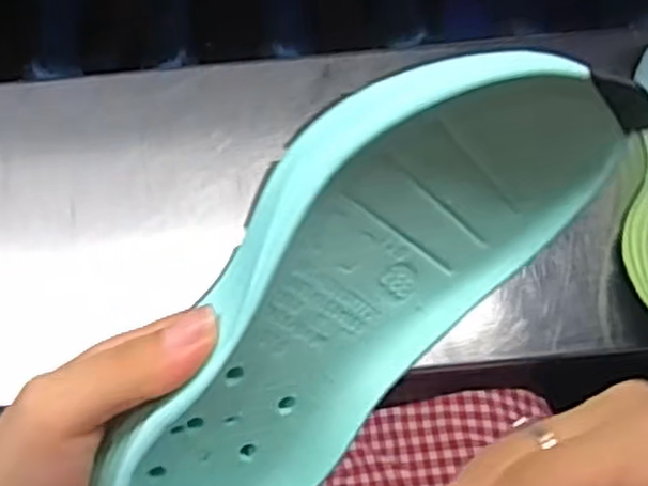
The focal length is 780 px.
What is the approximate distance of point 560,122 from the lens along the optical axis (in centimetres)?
23.5

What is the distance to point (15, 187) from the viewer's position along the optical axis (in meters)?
0.537

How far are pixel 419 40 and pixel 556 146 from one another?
0.425 metres

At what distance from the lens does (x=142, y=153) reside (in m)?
0.552

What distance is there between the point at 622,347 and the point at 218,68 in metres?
0.343

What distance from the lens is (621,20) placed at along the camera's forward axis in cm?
69.1

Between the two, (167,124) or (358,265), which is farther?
(167,124)

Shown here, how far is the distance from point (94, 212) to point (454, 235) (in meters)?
0.351

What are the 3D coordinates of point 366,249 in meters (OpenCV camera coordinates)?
(0.012, 0.002, 0.241)

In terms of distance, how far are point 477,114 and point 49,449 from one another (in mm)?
151

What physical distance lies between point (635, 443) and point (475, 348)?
348 millimetres

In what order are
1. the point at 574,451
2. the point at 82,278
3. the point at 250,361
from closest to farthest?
the point at 574,451 < the point at 250,361 < the point at 82,278

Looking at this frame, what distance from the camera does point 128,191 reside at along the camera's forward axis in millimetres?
544

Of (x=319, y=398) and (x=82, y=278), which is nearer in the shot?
(x=319, y=398)

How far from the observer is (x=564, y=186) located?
247mm

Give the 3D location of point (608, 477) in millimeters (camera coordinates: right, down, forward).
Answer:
(65, 54, 188)

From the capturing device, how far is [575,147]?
9.46 inches

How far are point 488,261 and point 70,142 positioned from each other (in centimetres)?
38.2

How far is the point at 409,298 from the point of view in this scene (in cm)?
25.5

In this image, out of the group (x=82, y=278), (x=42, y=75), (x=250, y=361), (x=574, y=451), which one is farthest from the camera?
(x=42, y=75)

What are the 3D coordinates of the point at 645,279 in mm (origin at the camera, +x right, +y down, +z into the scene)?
(204, 24, 530)

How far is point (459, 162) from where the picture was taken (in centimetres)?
23.7
